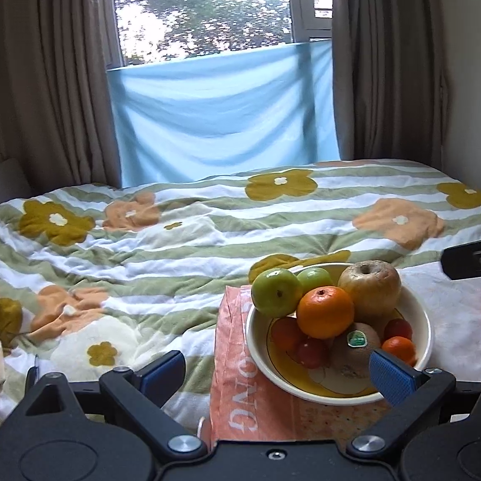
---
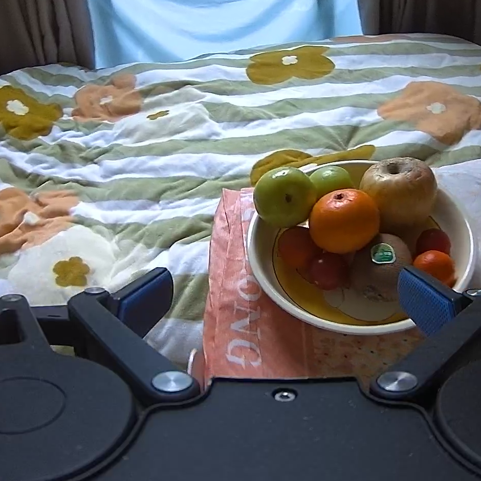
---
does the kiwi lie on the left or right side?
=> Right
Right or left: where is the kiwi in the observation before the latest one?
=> Right
